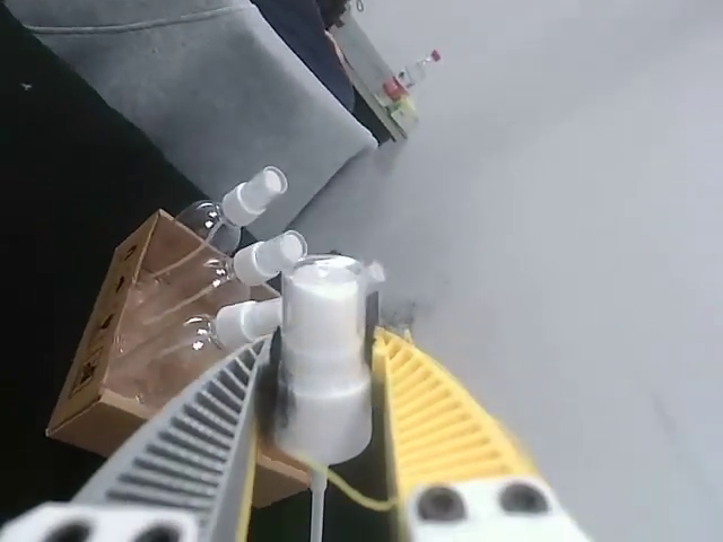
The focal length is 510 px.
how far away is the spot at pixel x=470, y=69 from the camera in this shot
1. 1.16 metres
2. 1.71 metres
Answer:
2
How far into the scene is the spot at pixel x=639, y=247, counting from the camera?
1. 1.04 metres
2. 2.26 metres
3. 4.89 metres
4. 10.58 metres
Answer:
1
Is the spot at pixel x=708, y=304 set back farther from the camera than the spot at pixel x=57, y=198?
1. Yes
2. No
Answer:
1
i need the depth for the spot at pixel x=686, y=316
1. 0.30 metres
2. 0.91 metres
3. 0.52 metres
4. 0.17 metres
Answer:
2
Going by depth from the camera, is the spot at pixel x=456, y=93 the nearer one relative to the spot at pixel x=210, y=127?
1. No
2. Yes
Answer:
1
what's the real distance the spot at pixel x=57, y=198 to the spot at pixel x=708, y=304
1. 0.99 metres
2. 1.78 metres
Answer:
1
